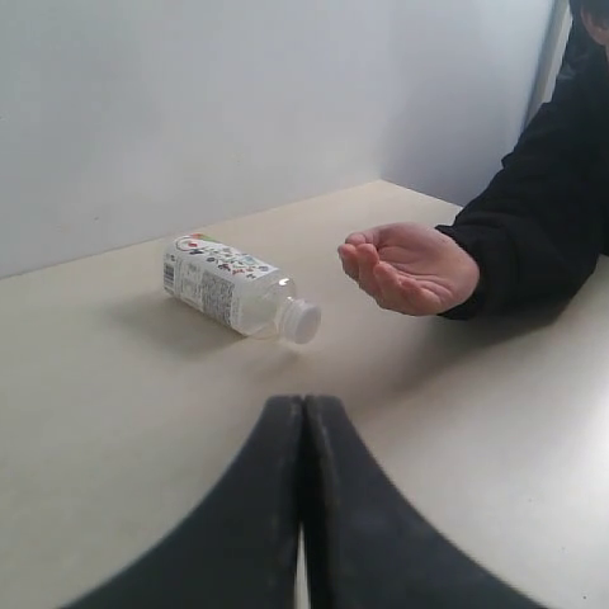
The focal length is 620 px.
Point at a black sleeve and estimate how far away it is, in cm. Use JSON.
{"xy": [534, 231], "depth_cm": 65.4}
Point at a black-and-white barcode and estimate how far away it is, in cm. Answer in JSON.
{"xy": [216, 291], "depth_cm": 57.8}
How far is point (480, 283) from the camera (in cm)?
56.5
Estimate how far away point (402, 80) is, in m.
1.022
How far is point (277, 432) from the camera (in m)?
0.099
